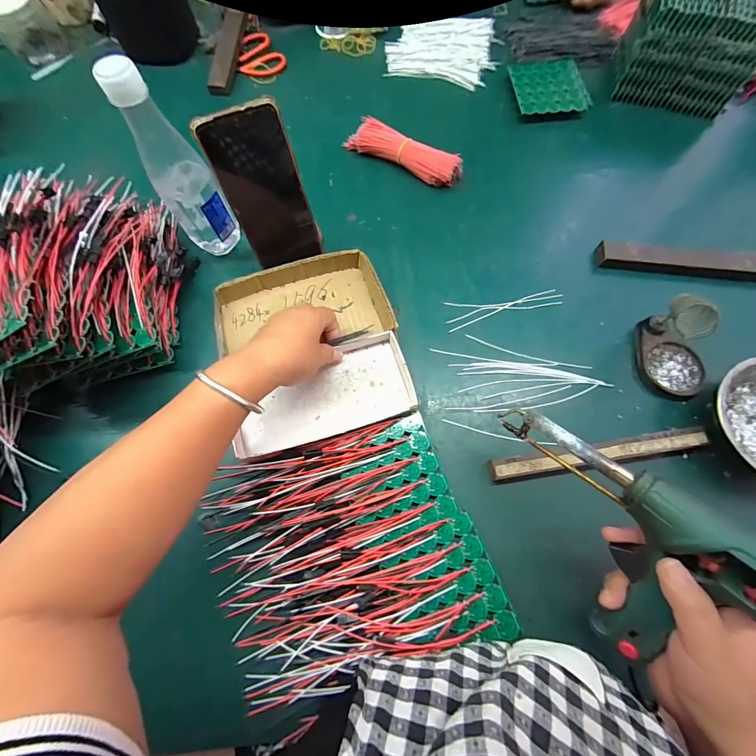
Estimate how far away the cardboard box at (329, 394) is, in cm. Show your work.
Edges: (219, 356), (392, 309)
Physical span ≈ 19.9 cm
Apparent span = √((392 - 219)² + (356 - 309)²) = 179 px
Focal length ≈ 340 px
Distance = focal length × physical span / apparent span = 340 × 19.9 / 179 = 37.8 cm
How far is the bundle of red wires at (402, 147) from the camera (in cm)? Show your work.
Edges: (355, 131), (460, 177)
Physical span ≈ 16.0 cm
Apparent span = √((460 - 355)² + (177 - 131)²) = 115 px
Distance = focal length × physical span / apparent span = 340 × 16.0 / 115 = 47.3 cm
